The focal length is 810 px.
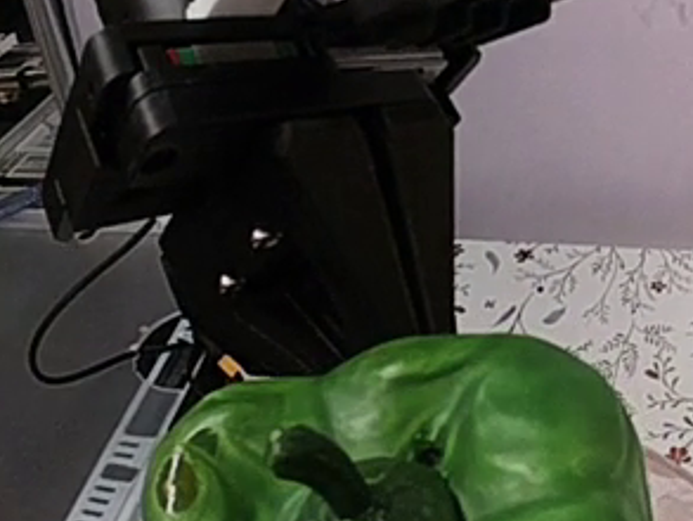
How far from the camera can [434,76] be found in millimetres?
196

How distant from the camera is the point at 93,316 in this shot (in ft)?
2.386

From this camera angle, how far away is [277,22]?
16.5 centimetres

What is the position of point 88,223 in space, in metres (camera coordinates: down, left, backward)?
(-0.008, 0.059, -0.177)

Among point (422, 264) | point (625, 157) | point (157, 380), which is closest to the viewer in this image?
point (422, 264)

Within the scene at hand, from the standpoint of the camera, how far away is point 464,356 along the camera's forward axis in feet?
0.328

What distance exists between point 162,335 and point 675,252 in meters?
0.455

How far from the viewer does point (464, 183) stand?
754mm

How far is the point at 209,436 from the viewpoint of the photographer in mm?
98

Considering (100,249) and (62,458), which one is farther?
(100,249)

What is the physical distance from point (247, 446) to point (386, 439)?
0.017 m

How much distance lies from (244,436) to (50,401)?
60.5 centimetres

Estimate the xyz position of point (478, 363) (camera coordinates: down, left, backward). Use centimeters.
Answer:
(1.3, -1.6, -9.8)

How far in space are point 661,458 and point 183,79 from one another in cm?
45.5

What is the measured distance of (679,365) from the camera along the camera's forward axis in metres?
0.568

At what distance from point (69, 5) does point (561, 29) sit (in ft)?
1.559

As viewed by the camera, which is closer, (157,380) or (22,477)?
(22,477)

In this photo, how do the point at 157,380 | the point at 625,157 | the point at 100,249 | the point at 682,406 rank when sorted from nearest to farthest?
1. the point at 682,406
2. the point at 157,380
3. the point at 625,157
4. the point at 100,249

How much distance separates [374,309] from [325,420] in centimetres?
5.9

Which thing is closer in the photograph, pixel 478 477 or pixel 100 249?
pixel 478 477

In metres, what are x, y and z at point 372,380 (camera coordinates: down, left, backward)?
(0.015, -0.003, -0.101)

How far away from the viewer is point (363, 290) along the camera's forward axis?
157mm

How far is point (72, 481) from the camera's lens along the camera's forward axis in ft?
1.876
